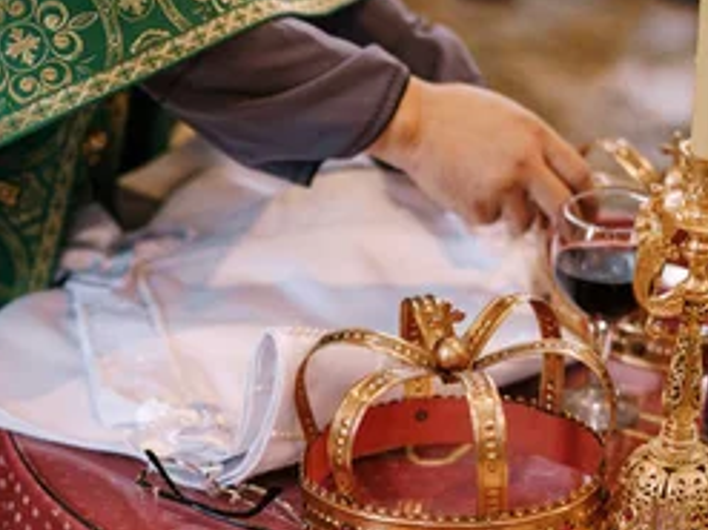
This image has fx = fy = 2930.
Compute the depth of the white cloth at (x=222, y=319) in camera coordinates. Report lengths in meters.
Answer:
2.10 meters
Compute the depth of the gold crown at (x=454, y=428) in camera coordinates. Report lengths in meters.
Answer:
2.02 meters
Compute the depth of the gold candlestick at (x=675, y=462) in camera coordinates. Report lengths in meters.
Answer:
1.85 meters
